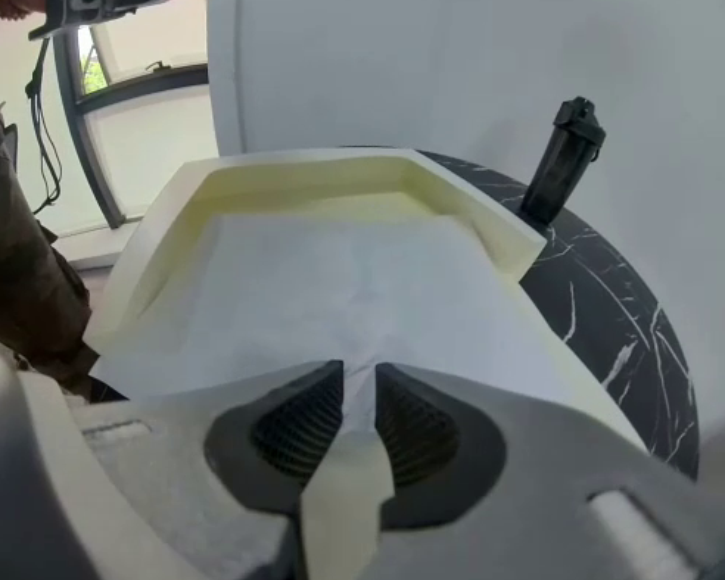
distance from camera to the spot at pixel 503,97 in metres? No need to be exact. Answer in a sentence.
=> Relative to the camera, the spot at pixel 503,97 sits at a depth of 0.51 m.
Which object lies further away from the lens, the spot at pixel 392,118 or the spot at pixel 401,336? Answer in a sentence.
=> Checking the spot at pixel 392,118 against the spot at pixel 401,336, the farther from the camera turns out to be the spot at pixel 392,118.
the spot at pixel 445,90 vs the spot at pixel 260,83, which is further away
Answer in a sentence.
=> Between the spot at pixel 445,90 and the spot at pixel 260,83, the greater distance from the camera belongs to the spot at pixel 445,90.
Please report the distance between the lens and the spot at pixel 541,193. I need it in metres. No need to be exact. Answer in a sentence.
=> The spot at pixel 541,193 has a depth from the camera of 0.31 m.
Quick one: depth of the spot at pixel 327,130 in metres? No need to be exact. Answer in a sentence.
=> The camera is separated from the spot at pixel 327,130 by 0.81 m.
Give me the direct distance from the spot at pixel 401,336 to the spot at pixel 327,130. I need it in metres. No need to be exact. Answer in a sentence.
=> distance from the spot at pixel 401,336 to the spot at pixel 327,130 is roughly 1.01 m
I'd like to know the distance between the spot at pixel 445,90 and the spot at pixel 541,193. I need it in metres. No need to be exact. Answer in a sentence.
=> The spot at pixel 445,90 and the spot at pixel 541,193 sit about 0.80 m from each other.
